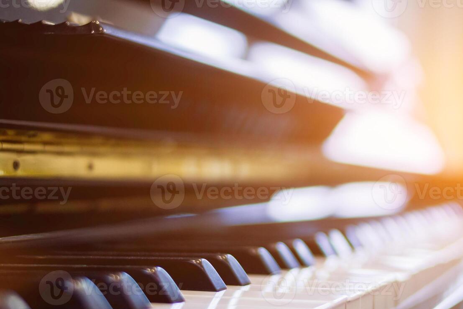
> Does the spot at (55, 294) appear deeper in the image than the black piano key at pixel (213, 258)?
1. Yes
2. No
2. No
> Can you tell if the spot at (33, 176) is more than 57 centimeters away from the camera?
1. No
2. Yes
1. No
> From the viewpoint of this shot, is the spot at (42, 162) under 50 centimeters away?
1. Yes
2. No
1. Yes
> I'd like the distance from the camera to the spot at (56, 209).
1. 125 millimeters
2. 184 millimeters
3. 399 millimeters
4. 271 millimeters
3. 399 millimeters
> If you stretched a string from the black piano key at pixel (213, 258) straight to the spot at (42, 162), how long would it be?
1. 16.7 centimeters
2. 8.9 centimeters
2. 8.9 centimeters
